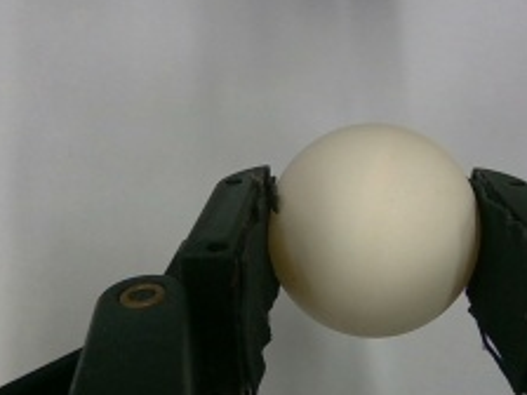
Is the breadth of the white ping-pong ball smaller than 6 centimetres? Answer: Yes
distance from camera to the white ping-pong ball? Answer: 7.3 centimetres
